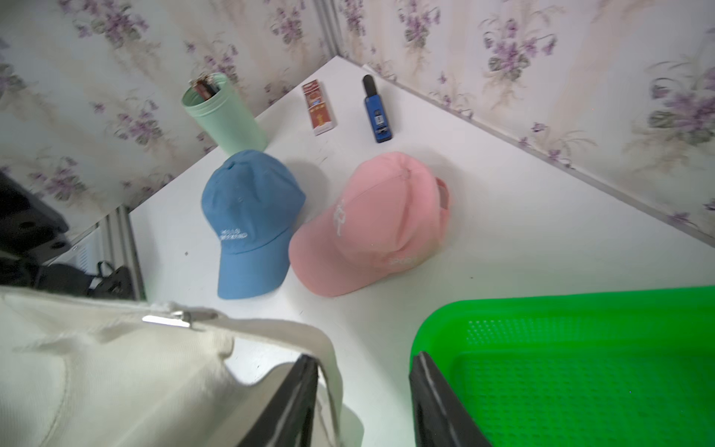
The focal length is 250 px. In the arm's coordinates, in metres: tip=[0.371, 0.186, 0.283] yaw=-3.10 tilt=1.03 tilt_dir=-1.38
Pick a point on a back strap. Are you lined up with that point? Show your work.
Back strap: pixel (329, 348)
Going straight down, the gripper lands at: (409, 380)
Offset right in the picture ~ -0.017 m
Offset up in the picture ~ 0.007 m
Picture right, in the arm's axes = (cos(yaw), sin(yaw)) = (cos(-3.10), sin(-3.10)) = (-0.999, -0.042)
Picture up, in the arm's axes = (-sin(yaw), cos(yaw)) = (0.042, -0.999)
Move = offset right * picture right + offset up * picture up = -0.017 * (-0.999, -0.042) + 0.007 * (0.042, -0.999) = (0.017, -0.006) m
New position = tip + move = (0.371, 0.186) + (0.017, -0.006) = (0.388, 0.180) m
Distance to move = sqrt(0.017**2 + (-0.006)**2) = 0.018 m
Lined up (within 0.02 m)? 0.018 < 0.02, so yes
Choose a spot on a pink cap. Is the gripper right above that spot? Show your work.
Pink cap: pixel (371, 228)
Going straight down, the gripper lands at: (409, 380)
Offset right in the picture ~ -0.031 m
Offset up in the picture ~ 0.168 m
Picture right, in the arm's axes = (cos(yaw), sin(yaw)) = (cos(-3.10), sin(-3.10)) = (-0.999, -0.042)
Picture up, in the arm's axes = (-sin(yaw), cos(yaw)) = (0.042, -0.999)
Move = offset right * picture right + offset up * picture up = -0.031 * (-0.999, -0.042) + 0.168 * (0.042, -0.999) = (0.038, -0.167) m
New position = tip + move = (0.371, 0.186) + (0.038, -0.167) = (0.409, 0.019) m
Distance to move = sqrt(0.038**2 + (-0.167)**2) = 0.171 m
Lined up (within 0.02 m)? 0.171 >= 0.02, so no
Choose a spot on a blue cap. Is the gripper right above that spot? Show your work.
Blue cap: pixel (248, 216)
Going straight down, the gripper lands at: (409, 380)
Offset right in the picture ~ -0.239 m
Offset up in the picture ~ 0.214 m
Picture right, in the arm's axes = (cos(yaw), sin(yaw)) = (cos(-3.10), sin(-3.10)) = (-0.999, -0.042)
Picture up, in the arm's axes = (-sin(yaw), cos(yaw)) = (0.042, -0.999)
Move = offset right * picture right + offset up * picture up = -0.239 * (-0.999, -0.042) + 0.214 * (0.042, -0.999) = (0.248, -0.204) m
New position = tip + move = (0.371, 0.186) + (0.248, -0.204) = (0.619, -0.018) m
Distance to move = sqrt(0.248**2 + (-0.204)**2) = 0.321 m
Lined up (within 0.02 m)? 0.321 >= 0.02, so no
